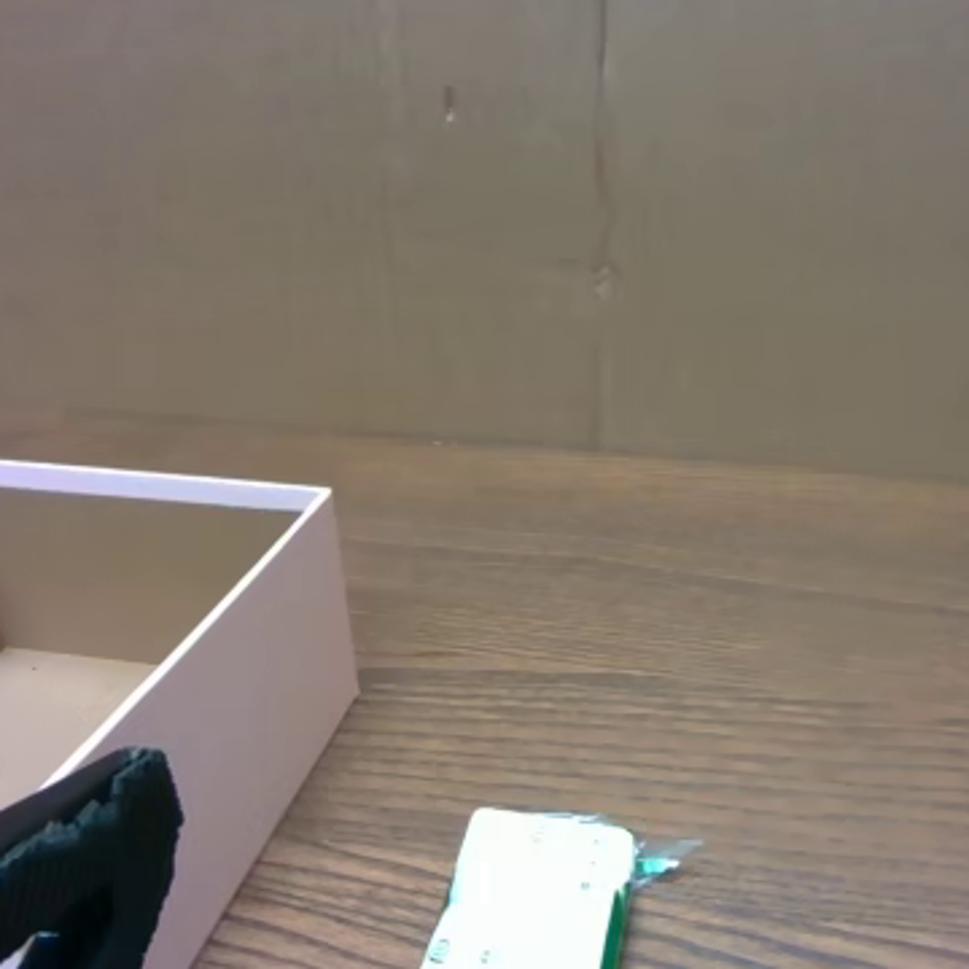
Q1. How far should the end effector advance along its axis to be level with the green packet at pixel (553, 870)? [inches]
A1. 5.2 in ahead.

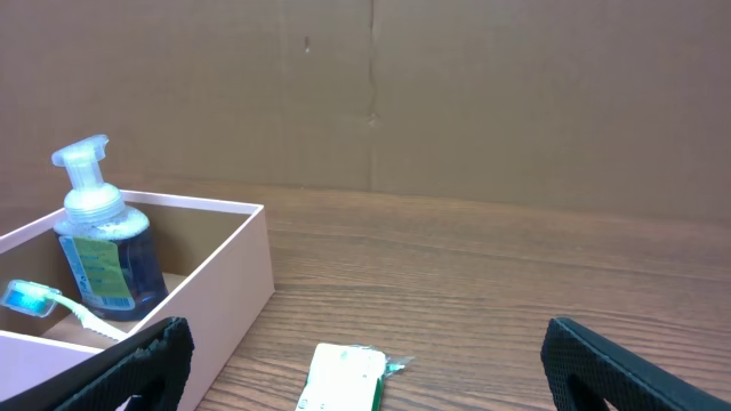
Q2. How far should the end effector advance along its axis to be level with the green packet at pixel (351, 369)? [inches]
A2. 5.2 in ahead.

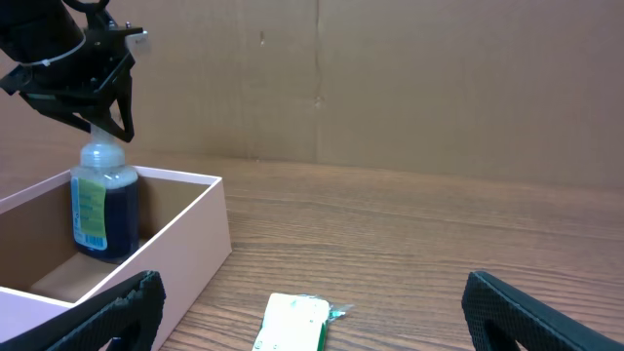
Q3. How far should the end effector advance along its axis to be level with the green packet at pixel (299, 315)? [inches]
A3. 5.2 in ahead.

